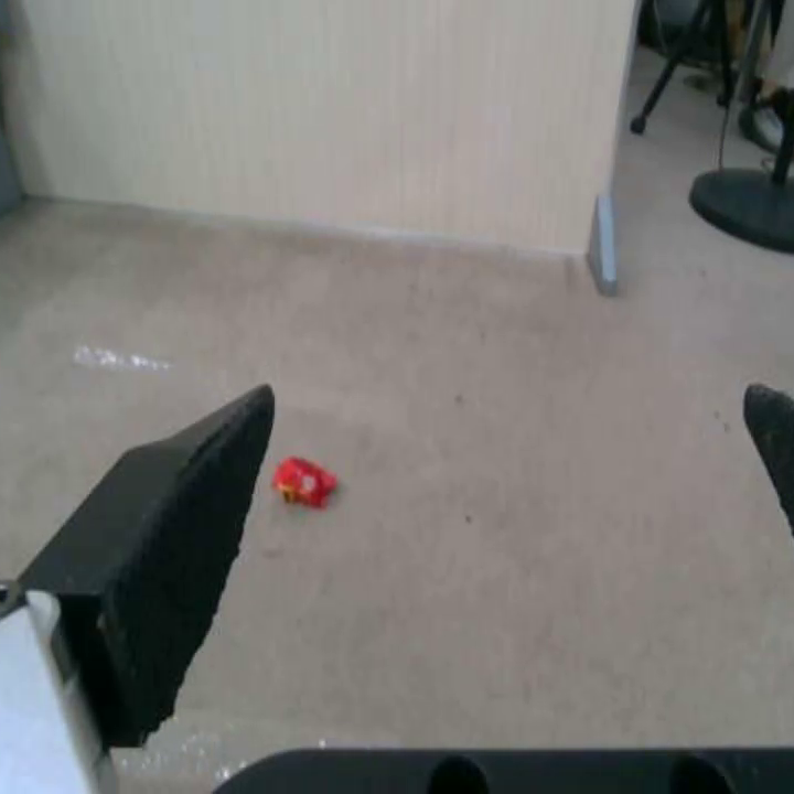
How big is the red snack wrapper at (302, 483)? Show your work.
Physical size ≈ 6.3 cm
Edge pixels: (276, 470), (328, 496)
Size in pixels = √((328 − 276)² + (496 − 470)²) = 58 px
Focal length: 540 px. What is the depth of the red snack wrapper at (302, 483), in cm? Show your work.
Depth = focal length × physical size ÷ size in pixels = 540 × 6.3 ÷ 58 = 58.7 cm
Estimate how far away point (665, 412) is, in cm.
77.4
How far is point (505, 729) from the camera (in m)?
0.451
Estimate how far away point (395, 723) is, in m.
0.448
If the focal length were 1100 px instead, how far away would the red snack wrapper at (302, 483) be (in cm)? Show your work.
Depth = focal length × physical size ÷ size in pixels = 1100 × 6.3 ÷ 58 = 119.5 cm
